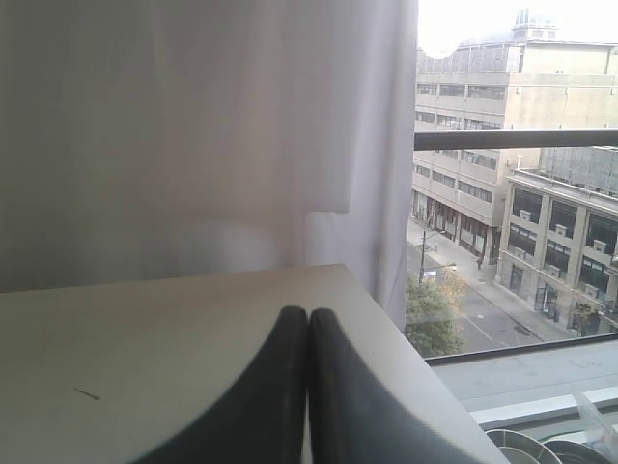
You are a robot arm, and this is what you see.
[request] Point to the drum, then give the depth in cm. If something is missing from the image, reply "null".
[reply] null
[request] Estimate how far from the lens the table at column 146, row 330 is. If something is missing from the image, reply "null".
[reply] 59.6 centimeters
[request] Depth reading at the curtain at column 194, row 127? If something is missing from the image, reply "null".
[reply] 67.2 centimeters
